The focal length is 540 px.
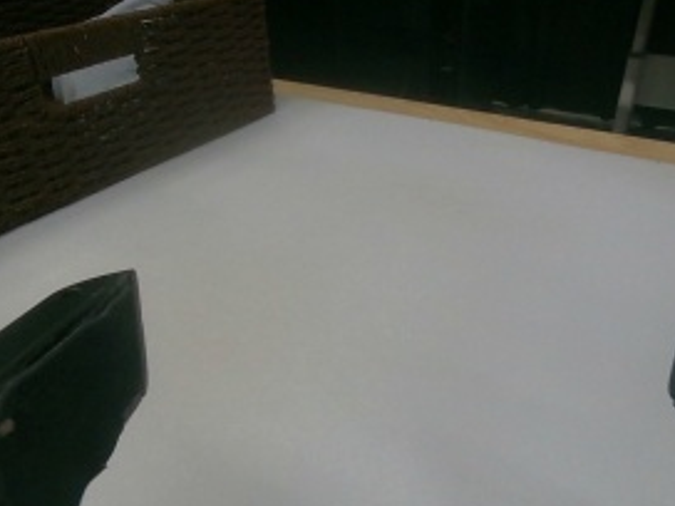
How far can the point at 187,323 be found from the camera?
0.947 feet

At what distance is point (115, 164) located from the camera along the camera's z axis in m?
0.44

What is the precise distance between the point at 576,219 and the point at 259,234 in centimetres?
20.9

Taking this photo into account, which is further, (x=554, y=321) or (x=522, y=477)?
(x=554, y=321)

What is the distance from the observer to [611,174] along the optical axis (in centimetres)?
39.9

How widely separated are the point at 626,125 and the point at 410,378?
1662 mm

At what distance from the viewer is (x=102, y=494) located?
20.6 centimetres

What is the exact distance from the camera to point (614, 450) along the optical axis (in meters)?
0.20

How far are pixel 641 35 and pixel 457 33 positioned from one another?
0.52 metres

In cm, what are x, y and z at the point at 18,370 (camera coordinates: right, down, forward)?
(-3.6, 1.3, 6.1)

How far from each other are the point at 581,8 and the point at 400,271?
170.3 cm

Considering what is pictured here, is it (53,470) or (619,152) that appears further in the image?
(619,152)

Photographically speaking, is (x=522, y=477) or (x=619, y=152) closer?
(x=522, y=477)

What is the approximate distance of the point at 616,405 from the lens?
222 millimetres

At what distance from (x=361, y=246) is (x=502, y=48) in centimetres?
167.5

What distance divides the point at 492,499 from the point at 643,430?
0.236 ft

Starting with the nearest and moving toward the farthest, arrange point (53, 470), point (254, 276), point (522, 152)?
point (53, 470) < point (254, 276) < point (522, 152)

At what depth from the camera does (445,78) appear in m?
1.70

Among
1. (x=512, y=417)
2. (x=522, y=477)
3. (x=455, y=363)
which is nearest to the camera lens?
(x=522, y=477)

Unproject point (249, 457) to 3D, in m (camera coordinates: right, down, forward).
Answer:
(-0.035, 0.082, 0.216)

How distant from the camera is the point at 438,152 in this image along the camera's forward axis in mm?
454

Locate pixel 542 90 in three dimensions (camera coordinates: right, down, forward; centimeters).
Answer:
(72.2, -57.2, 188.6)

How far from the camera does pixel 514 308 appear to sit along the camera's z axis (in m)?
0.28
